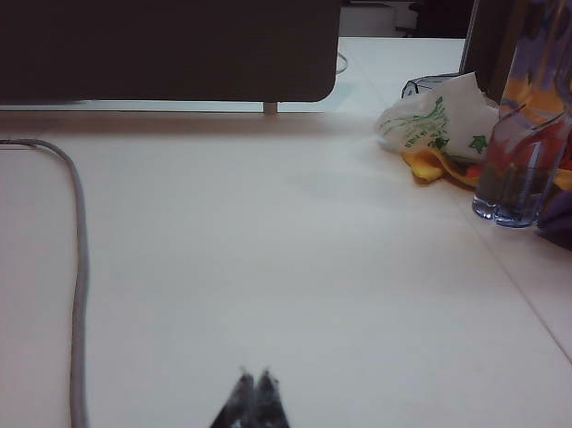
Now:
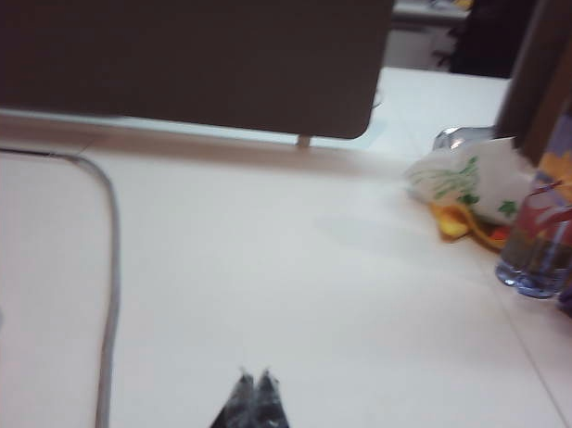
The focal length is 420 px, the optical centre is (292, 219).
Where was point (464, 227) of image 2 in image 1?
[438, 170]
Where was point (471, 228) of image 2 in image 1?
[445, 170]
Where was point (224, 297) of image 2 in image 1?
[201, 258]
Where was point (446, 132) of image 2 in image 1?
[413, 81]
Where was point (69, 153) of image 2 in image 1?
[25, 139]
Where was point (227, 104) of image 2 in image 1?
[187, 72]
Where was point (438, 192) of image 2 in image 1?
[408, 139]
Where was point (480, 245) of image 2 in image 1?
[456, 186]
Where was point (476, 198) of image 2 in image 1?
[447, 140]
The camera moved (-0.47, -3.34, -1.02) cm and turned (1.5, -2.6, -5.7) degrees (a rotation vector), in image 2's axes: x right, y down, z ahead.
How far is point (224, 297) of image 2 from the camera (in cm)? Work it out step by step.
Match in image 1: (201, 258)
Lens distortion: small
Without the rotation = (201, 258) rotated by (-1.5, 2.6, 5.7) degrees = (217, 260)
Parallax in y = 260 − 297 = -37 px
Pixels from centre = 260 − 219 = 41 px
Depth = (focal length × move down − pixels from centre × move ahead) ÷ parallax = (420 × (-3.34) − 41 × (-1.02)) ÷ (-37) = (-1402.8 − (-41.82)) ÷ (-37) = -1360.98 ÷ (-37) = 36.8 cm
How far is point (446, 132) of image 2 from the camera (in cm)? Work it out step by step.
Match in image 1: (413, 81)
Lens distortion: small
Without the rotation = (413, 81) rotated by (-1.5, 2.6, 5.7) degrees = (446, 105)
Parallax in y = 105 − 132 = -27 px
Pixels from centre = 105 − 219 = -114 px
Depth = (focal length × move down − pixels from centre × move ahead) ÷ parallax = (420 × (-3.34) − (-114) × (-1.02)) ÷ (-27) = (-1402.8 − 116.28) ÷ (-27) = -1519.08 ÷ (-27) = 56.3 cm
